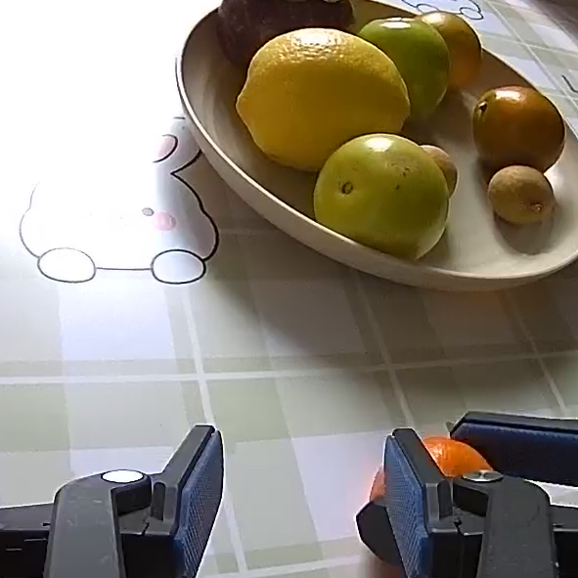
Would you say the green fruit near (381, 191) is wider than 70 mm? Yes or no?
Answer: No.
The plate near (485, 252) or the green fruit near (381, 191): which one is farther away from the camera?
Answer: The plate.
